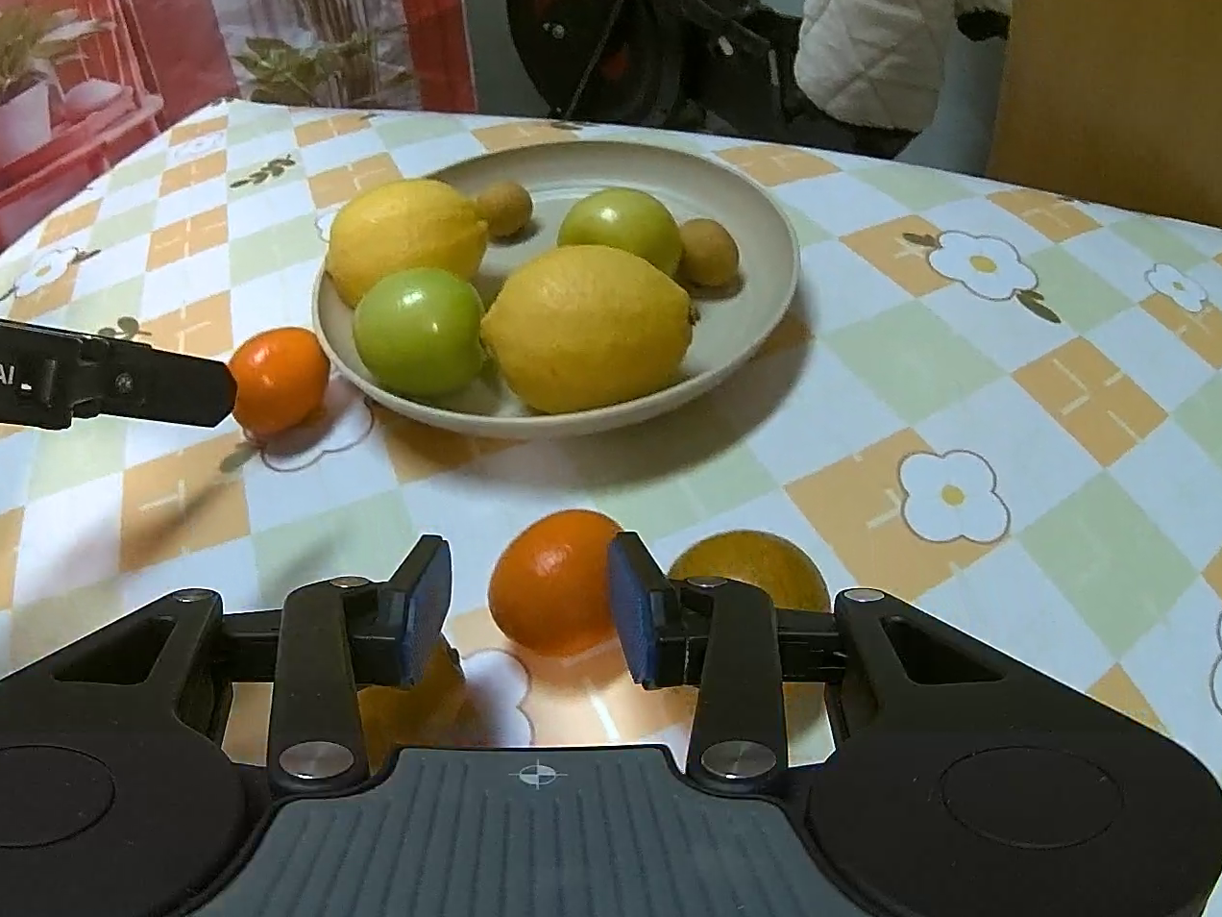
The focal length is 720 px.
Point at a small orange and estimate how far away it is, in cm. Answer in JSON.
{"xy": [549, 592], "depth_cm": 17.1}
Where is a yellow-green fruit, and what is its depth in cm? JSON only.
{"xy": [586, 328], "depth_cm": 21.1}
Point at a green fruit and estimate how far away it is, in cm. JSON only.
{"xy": [420, 319], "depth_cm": 23.7}
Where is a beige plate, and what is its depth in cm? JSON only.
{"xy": [564, 171], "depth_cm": 35.2}
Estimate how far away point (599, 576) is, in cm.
17.2
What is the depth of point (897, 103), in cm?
63.0
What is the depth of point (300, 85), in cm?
97.5
